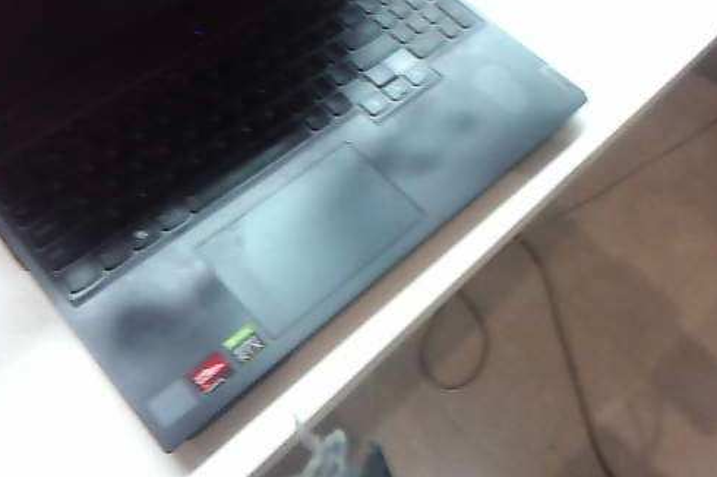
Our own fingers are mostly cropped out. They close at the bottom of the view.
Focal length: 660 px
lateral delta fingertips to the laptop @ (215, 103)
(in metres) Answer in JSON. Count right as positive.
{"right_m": -0.130}

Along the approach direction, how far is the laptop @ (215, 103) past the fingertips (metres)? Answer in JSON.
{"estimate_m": 0.357}

